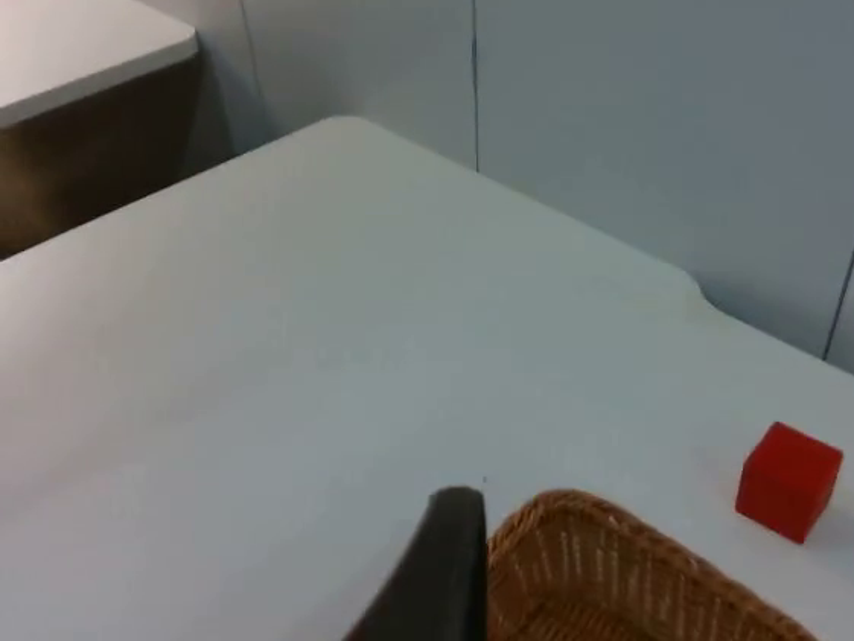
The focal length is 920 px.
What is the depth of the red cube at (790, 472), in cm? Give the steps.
Real span ≈ 6.7 cm
Opposite edges: (764, 526), (809, 436)
Span in pixels = √((809 - 764)² + (526 - 436)²) = 101 px
Distance from the camera = focal length · real span / span in pixels = 920 · 6.7 / 101 = 61.0 cm
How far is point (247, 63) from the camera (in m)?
1.20
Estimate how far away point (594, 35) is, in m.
0.79
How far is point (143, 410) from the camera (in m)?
0.71
